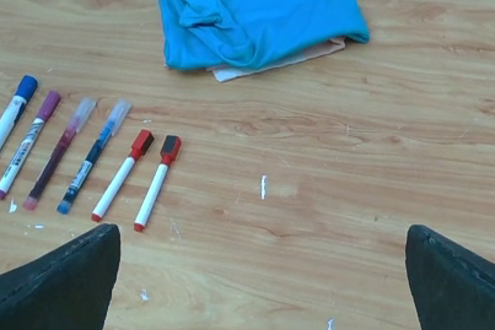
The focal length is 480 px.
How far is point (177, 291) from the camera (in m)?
0.41
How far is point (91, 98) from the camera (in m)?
0.55
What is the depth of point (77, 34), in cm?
61.0
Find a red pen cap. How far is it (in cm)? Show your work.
Position in the image: (144, 139)
Endpoints: (132, 157), (150, 131)
Size in the image = √((150 − 132)² + (157 − 131)²) = 32 px
Physical size ≈ 3.2 cm
Distance from the camera = focal length × physical size / size in the image = 480 × 3.2 / 32 = 48.0 cm
